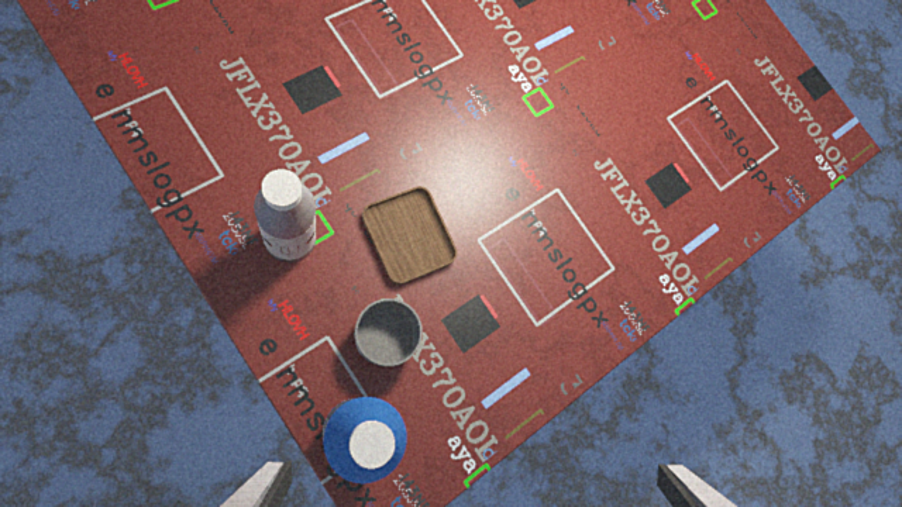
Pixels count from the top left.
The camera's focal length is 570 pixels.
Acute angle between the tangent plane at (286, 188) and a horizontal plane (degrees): 0
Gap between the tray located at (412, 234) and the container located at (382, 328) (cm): 2.4
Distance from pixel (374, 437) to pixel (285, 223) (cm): 19.4
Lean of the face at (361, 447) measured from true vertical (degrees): 90
